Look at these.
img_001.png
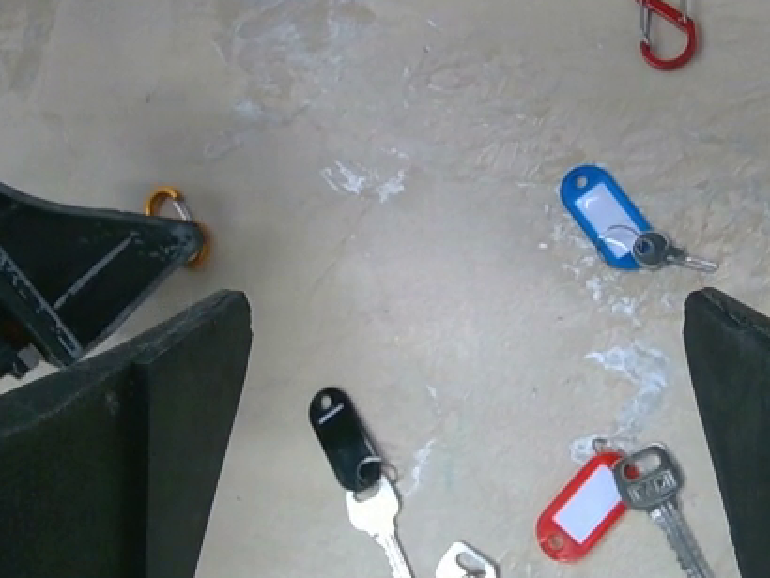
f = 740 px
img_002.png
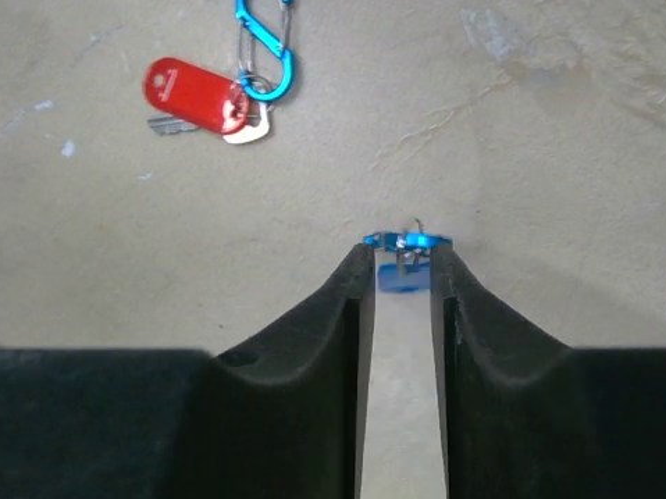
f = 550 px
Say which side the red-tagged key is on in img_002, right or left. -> left
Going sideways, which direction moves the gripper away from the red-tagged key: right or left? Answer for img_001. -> left
